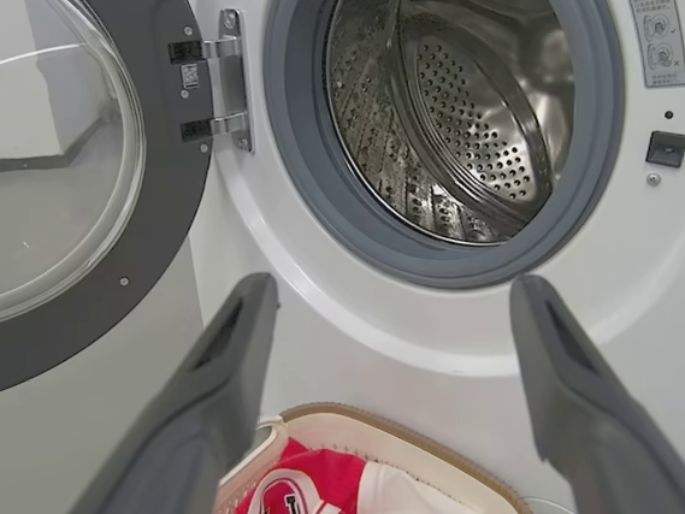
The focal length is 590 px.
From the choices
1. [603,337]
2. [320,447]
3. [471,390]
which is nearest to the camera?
[603,337]

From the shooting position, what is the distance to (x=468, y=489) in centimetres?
57.5

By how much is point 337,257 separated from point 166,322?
58.0cm

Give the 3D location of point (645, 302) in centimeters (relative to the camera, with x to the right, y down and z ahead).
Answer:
(21.8, 3.3, 41.5)

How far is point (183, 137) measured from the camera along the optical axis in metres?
0.58

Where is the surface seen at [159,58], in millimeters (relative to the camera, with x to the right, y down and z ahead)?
(-166, -180, 538)

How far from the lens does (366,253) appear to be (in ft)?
1.93

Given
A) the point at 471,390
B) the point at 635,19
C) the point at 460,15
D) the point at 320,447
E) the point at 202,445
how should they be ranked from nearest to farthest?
the point at 202,445
the point at 635,19
the point at 471,390
the point at 320,447
the point at 460,15

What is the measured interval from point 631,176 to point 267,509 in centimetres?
44.5

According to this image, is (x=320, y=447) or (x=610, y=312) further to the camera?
(x=320, y=447)

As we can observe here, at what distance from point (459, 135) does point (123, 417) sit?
0.64m

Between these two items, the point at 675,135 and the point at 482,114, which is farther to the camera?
the point at 482,114

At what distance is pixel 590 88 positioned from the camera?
394mm

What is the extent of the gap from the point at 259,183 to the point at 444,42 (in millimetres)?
377

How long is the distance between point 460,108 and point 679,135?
0.51 metres

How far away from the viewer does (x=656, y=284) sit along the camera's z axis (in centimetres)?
41.1

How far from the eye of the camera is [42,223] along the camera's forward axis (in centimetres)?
51.9

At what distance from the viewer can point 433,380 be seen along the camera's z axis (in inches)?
22.52

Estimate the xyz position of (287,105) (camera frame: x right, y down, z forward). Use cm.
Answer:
(-5.5, -14.9, 58.1)

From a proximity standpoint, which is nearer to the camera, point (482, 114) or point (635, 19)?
point (635, 19)

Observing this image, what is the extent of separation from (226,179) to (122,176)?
129 millimetres

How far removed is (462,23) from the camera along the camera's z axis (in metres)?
0.81

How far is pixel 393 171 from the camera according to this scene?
84.4 centimetres
